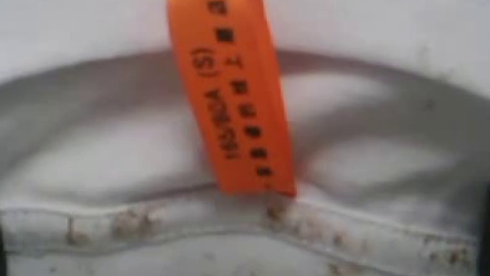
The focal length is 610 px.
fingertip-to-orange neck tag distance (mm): 43
